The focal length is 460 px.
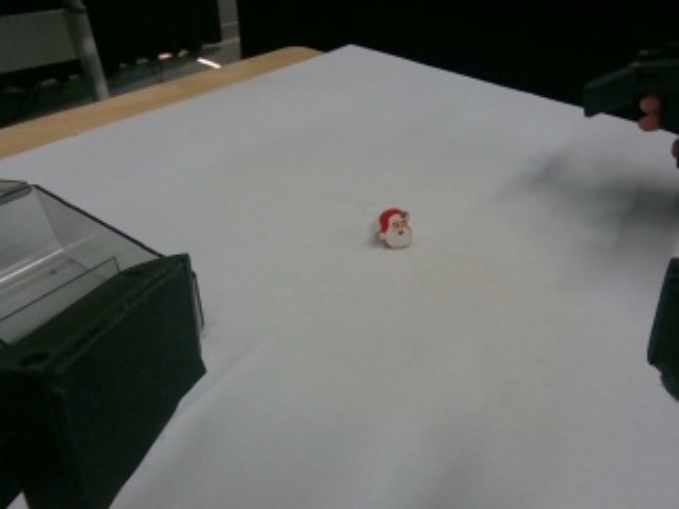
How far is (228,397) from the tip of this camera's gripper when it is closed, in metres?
0.136

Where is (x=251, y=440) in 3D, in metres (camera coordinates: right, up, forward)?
(-0.037, -0.078, 0.197)

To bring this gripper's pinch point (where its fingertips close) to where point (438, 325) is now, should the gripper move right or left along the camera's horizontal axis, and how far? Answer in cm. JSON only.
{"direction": "right", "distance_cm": 3.5}

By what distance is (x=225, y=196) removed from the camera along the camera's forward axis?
1.123 feet

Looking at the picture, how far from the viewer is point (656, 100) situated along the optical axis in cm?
32.2

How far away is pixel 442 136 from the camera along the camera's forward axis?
440 millimetres

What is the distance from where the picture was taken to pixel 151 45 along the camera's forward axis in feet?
7.170

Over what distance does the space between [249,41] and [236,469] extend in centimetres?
144.7

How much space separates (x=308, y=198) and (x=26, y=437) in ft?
0.960

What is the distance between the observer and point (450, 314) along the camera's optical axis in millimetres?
257

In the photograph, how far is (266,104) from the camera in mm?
478

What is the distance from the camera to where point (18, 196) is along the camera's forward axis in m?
0.255

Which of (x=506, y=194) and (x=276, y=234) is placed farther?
(x=506, y=194)

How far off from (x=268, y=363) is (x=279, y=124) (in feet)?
0.917

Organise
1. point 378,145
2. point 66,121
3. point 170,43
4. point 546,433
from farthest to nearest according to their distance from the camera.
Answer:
1. point 170,43
2. point 66,121
3. point 378,145
4. point 546,433

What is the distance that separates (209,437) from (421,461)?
9.0 centimetres

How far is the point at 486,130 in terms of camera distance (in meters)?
0.457

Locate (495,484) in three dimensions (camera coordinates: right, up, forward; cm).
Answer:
(6.4, -9.5, 18.3)

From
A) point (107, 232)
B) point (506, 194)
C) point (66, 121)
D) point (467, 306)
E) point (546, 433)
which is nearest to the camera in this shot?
point (546, 433)

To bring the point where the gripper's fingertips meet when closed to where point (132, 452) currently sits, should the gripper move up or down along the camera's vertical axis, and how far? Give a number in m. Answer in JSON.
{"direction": "down", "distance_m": 0.022}

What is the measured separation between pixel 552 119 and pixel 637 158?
10.2 centimetres

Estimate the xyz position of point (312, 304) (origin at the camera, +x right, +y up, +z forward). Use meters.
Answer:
(-0.014, -0.028, 0.261)

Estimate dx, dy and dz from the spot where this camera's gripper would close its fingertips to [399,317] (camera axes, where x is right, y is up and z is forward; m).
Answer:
(0.014, -0.027, 0.143)

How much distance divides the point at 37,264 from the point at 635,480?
32.2 centimetres

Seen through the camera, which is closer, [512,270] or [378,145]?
[512,270]

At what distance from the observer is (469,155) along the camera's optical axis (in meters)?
0.411

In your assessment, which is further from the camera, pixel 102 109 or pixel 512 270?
pixel 102 109
